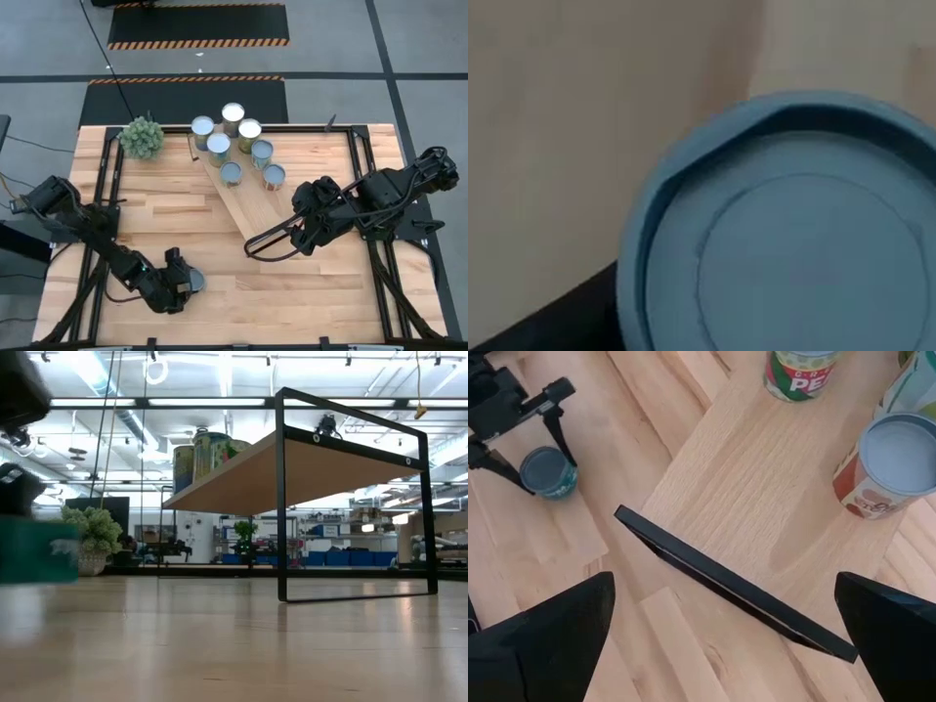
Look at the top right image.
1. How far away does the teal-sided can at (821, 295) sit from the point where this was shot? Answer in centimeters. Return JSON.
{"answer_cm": 8.8}
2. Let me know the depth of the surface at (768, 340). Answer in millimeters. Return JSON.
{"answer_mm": 86}
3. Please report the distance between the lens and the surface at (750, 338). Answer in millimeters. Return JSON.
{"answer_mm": 86}
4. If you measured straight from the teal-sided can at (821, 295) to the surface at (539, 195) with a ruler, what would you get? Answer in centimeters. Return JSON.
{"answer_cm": 8.6}
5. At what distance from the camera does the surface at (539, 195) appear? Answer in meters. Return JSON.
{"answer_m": 0.145}
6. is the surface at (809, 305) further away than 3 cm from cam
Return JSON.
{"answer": true}
